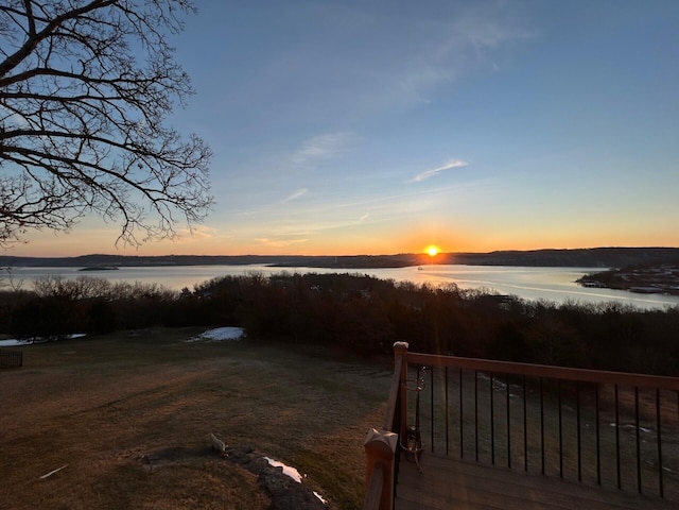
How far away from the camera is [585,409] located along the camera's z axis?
14750mm

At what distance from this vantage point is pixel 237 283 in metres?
33.4

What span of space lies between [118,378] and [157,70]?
28.0 ft

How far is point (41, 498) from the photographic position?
3.45 meters

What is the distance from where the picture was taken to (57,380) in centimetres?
978

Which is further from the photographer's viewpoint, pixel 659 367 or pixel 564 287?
pixel 564 287

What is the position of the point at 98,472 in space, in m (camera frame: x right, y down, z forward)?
(-2.53, 2.27, 3.92)

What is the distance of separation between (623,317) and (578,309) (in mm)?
2939

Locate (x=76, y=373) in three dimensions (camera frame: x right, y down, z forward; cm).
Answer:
(-760, 342, 1081)

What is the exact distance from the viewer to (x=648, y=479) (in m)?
7.65

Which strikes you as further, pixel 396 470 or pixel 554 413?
pixel 554 413

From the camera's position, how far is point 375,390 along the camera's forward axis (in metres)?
11.7

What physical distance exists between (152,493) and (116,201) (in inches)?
139

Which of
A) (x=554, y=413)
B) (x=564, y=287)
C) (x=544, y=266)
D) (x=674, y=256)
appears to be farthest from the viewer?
(x=544, y=266)

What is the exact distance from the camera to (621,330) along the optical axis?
70.8ft

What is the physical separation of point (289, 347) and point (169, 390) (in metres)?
10.7

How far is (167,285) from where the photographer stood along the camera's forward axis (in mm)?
48500

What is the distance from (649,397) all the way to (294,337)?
55.9 ft

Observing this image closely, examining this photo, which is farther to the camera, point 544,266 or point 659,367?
point 544,266

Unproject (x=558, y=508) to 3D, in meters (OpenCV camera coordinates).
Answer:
(1.49, 1.72, 2.54)

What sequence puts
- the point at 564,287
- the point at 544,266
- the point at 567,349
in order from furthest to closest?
the point at 544,266 > the point at 564,287 > the point at 567,349

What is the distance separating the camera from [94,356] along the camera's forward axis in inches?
583

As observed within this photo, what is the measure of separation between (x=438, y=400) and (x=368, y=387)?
7.43ft
